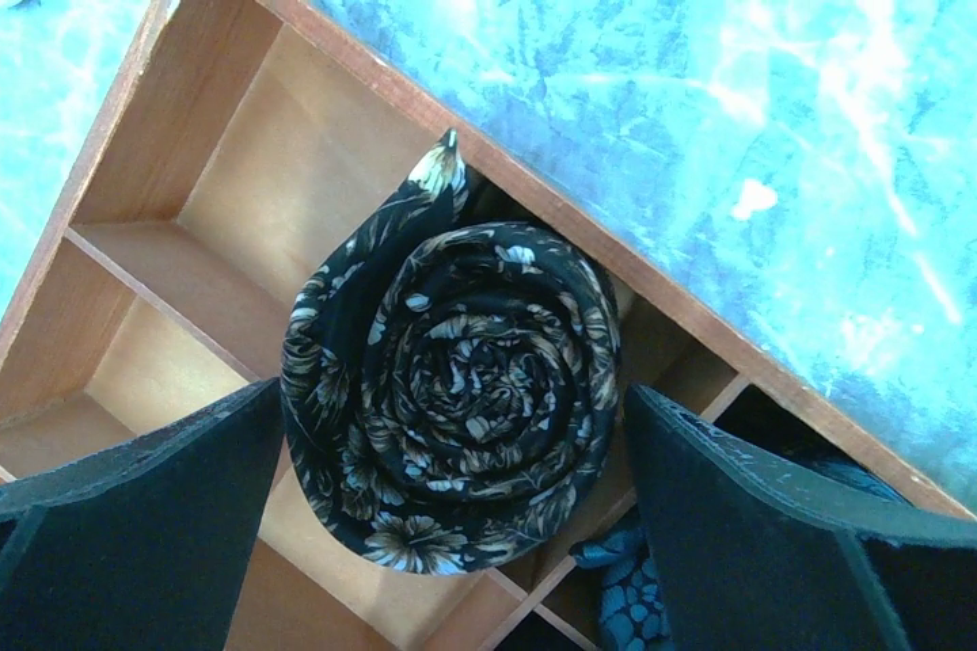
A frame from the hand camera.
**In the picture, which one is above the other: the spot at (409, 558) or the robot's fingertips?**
The robot's fingertips appear above the spot at (409, 558) in the picture.

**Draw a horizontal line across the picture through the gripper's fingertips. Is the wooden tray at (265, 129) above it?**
Yes.

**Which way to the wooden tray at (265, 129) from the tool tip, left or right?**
Should be left.

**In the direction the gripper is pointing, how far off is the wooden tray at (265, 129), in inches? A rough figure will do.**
4 inches.

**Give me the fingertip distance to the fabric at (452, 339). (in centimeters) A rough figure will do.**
Around 3 centimeters to the fabric at (452, 339).

